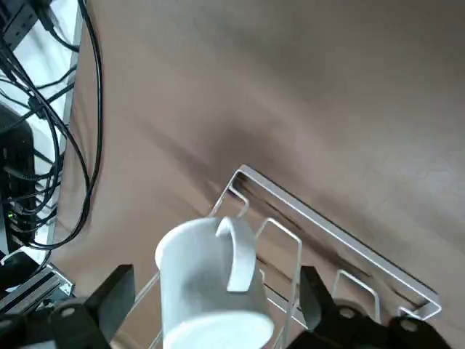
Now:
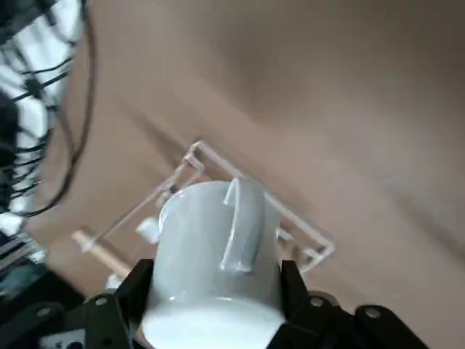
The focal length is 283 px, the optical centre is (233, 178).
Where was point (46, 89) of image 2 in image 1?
[52, 105]
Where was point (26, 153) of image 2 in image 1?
[42, 179]
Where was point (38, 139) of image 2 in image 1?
[52, 163]
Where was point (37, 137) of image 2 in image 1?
[51, 161]
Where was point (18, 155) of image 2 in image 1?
[34, 182]
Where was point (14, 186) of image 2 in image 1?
[34, 215]
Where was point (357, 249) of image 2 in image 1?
out of view
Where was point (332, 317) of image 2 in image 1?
on the gripper
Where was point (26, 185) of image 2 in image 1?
[46, 214]
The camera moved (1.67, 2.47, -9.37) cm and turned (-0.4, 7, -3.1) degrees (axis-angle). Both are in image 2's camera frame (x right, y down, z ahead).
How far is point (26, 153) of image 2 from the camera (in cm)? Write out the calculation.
Match in image 1: (42, 179)
Lens distortion: small
With the camera's turn undone = (42, 179) rotated by (0.4, -7, 3.1) degrees = (-13, 165)
Shift in x = -13 − 26 = -39 px
Pixels from centre = -13 − 233 = -246 px
Depth = (focal length × move right − pixels from centre × move ahead) / shift = (283 × 1.67 − (-246) × (-9.37)) / (-39) = (472.61 − 2305.02) / (-39) = -1832.41 / (-39) = 47.0 cm
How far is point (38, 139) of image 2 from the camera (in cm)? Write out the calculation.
Match in image 1: (52, 163)
Lens distortion: small
With the camera's turn undone = (52, 163) rotated by (0.4, -7, 3.1) degrees = (0, 148)
Shift in x = 0 − 38 = -38 px
Pixels from centre = 0 − 233 = -233 px
Depth = (focal length × move right − pixels from centre × move ahead) / shift = (283 × 1.67 − (-233) × (-9.37)) / (-38) = (472.61 − 2183.21) / (-38) = -1710.6 / (-38) = 45.0 cm
